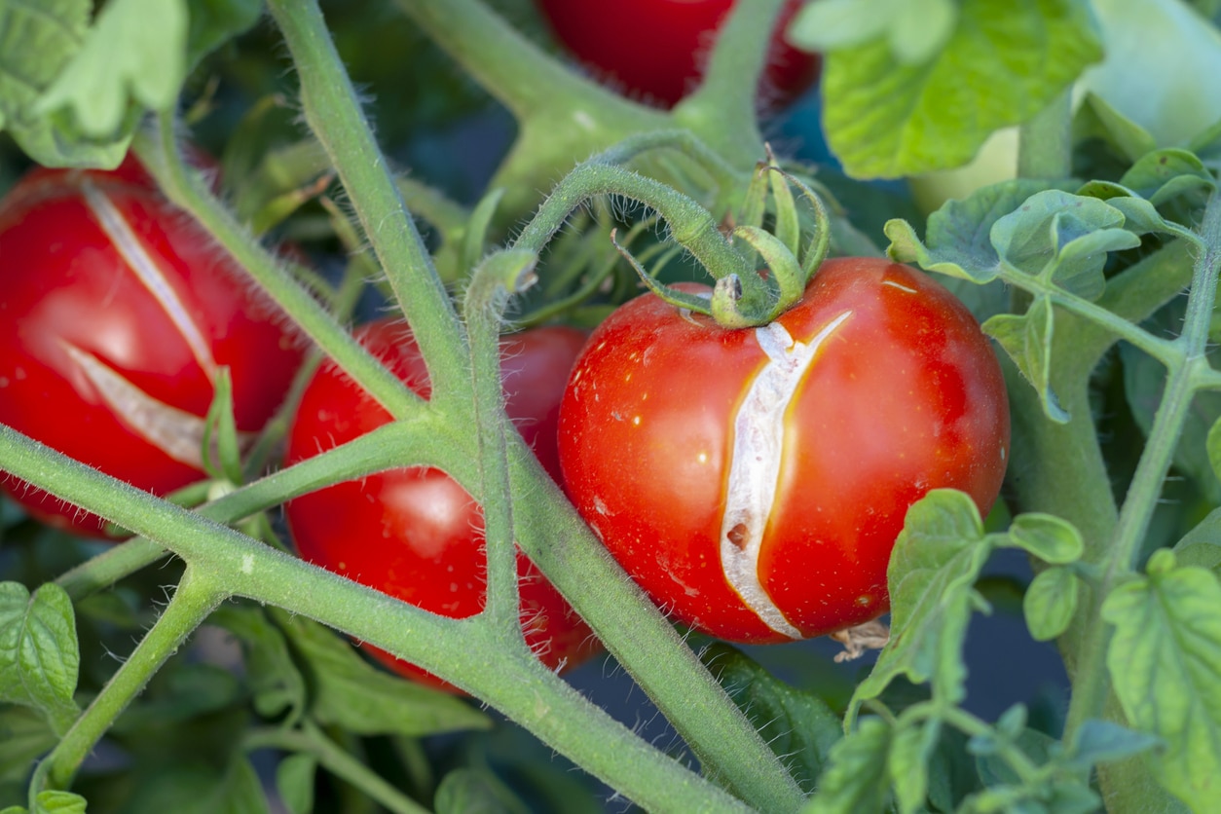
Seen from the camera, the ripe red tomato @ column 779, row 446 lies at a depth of twenty-six centimetres.
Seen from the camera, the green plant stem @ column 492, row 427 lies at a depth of twenty-six centimetres.
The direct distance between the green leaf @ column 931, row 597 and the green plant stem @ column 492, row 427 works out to seven centimetres.
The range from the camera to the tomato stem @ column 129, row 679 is twenty-eight centimetres.
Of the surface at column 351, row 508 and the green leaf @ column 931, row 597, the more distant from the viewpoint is the surface at column 351, row 508.
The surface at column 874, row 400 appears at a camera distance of twenty-six centimetres.
